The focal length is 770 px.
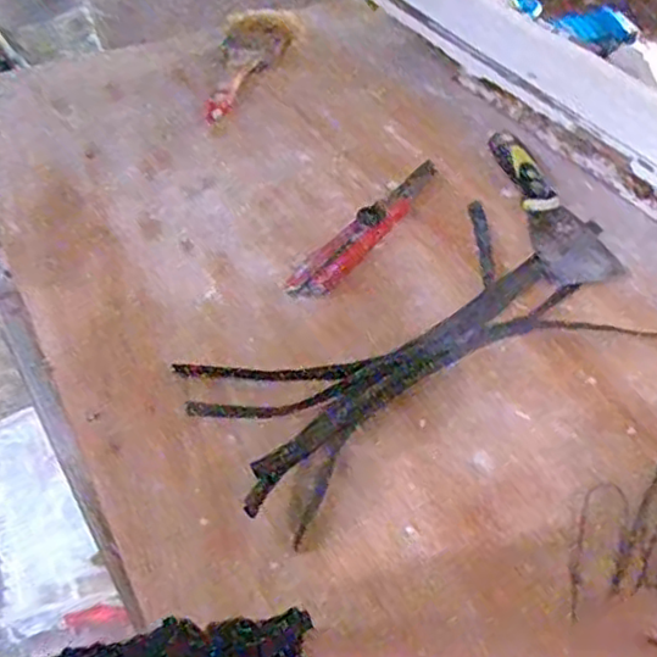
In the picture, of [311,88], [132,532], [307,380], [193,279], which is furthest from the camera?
[311,88]

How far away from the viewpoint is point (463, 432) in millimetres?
470

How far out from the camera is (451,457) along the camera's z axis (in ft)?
1.50

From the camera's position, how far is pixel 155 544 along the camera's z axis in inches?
16.83

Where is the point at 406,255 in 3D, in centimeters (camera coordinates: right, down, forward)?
(5.8, -5.5, 57.4)

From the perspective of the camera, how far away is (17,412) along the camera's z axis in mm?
1478

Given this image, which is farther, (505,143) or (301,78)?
(301,78)

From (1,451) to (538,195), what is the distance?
1.15 meters

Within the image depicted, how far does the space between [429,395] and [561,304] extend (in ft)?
0.43

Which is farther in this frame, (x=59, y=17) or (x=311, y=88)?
(x=59, y=17)

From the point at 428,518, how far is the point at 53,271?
13.68 inches

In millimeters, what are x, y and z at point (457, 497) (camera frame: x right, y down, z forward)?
(74, 96, 440)

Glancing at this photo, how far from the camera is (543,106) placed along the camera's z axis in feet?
2.12

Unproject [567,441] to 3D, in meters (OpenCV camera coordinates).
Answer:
(0.145, 0.069, 0.466)

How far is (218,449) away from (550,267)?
27.5 centimetres

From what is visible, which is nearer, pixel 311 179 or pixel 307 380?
pixel 307 380

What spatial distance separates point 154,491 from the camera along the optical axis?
1.471ft

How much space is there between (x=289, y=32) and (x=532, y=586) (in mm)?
621

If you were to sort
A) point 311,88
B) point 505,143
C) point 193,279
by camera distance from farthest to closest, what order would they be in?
point 311,88, point 505,143, point 193,279

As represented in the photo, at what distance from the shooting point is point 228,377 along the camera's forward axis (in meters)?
0.50

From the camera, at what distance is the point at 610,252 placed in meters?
0.58

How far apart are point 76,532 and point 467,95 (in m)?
1.01

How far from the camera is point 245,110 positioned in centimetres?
73.1
